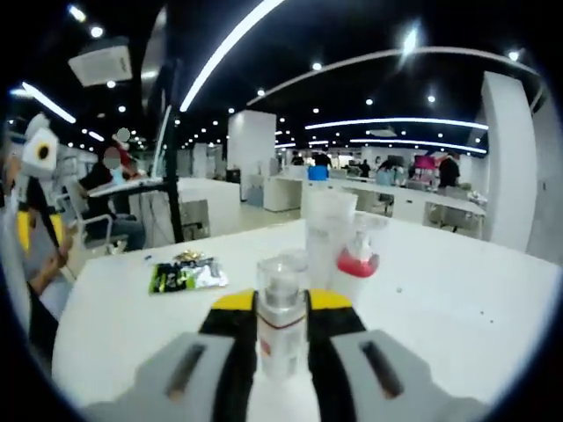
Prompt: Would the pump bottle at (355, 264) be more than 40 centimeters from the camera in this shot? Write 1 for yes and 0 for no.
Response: 0

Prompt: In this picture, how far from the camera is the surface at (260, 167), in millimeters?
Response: 4351 millimeters

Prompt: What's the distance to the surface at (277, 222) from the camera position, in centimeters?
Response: 320.9 centimeters

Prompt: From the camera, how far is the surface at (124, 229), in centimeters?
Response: 107.6 centimeters

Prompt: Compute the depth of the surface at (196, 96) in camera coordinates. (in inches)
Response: 134.9 inches

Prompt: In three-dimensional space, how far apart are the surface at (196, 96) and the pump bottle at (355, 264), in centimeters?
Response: 474.5 centimeters

